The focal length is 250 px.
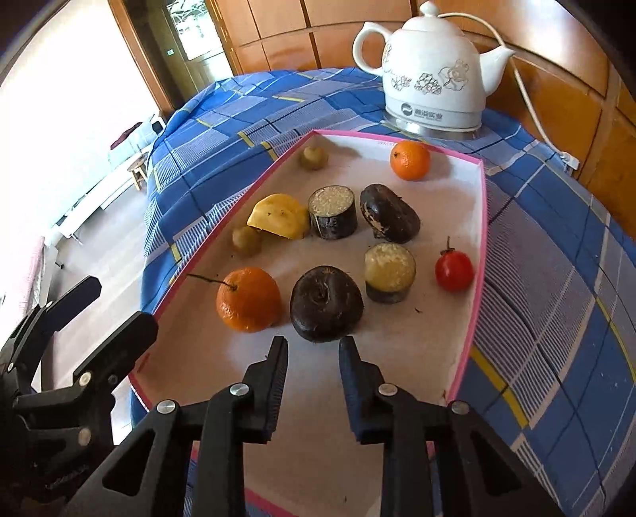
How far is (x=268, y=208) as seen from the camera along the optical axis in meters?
0.18

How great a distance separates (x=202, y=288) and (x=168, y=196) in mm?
189

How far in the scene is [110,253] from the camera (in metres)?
1.24

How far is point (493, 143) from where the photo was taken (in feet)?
0.76

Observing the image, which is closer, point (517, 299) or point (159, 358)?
point (517, 299)

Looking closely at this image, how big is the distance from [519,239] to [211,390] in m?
0.27

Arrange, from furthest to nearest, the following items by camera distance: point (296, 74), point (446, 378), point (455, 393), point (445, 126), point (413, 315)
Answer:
1. point (296, 74)
2. point (445, 126)
3. point (413, 315)
4. point (446, 378)
5. point (455, 393)

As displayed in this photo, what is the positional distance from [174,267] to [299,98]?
416 mm

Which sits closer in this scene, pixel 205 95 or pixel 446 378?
pixel 446 378

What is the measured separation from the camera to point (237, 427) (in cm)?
6.2

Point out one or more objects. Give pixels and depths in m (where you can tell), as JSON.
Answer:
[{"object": "pink-rimmed tray", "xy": [481, 223], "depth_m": 0.136}, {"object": "dark oval fruit", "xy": [390, 212], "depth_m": 0.145}, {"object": "red tomato", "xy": [453, 270], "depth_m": 0.131}, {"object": "dark round fruit", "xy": [326, 303], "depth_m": 0.133}, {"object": "large orange", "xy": [248, 298], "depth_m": 0.135}, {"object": "white ceramic kettle", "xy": [431, 72]}]

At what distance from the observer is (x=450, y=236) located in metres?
0.17

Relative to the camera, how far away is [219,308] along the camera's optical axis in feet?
0.46

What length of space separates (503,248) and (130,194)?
2369 millimetres

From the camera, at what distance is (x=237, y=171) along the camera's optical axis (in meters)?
0.26

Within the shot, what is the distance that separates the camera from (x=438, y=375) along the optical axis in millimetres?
120

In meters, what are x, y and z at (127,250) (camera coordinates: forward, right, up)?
(1.191, -1.150, 0.167)

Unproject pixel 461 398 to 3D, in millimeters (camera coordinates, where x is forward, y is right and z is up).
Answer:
(111, 87, -71)
